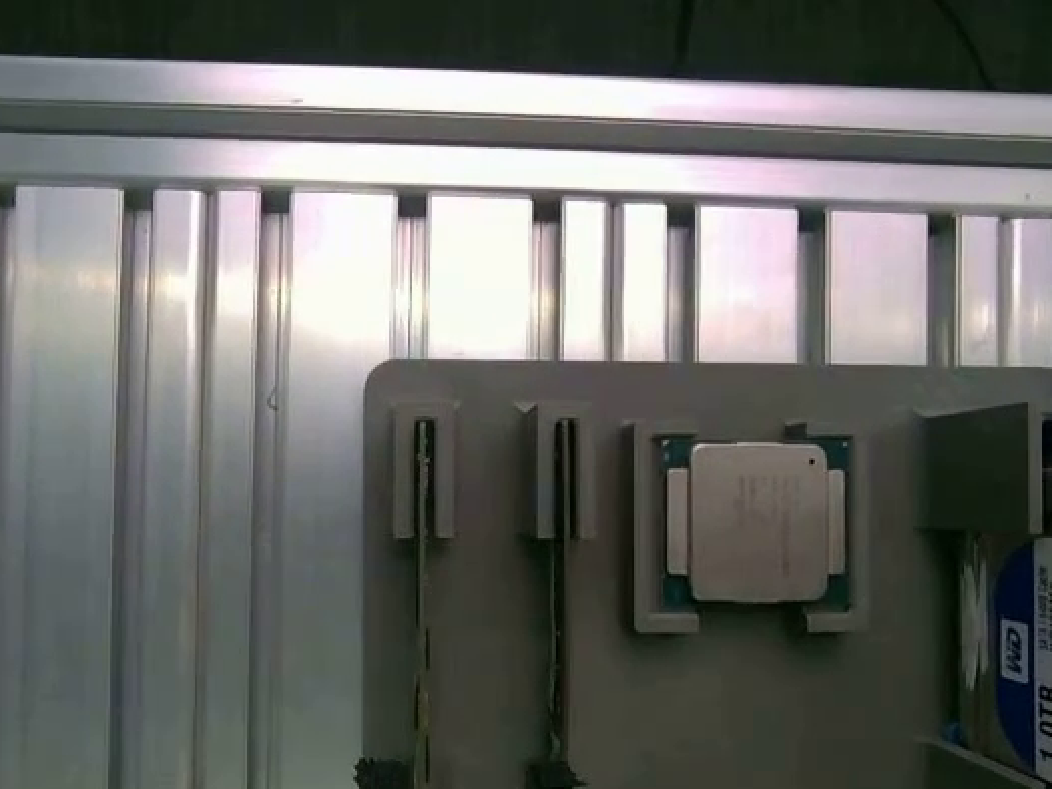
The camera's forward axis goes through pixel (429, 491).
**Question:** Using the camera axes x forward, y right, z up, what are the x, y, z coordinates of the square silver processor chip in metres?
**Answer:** (0.211, 0.088, 0.000)

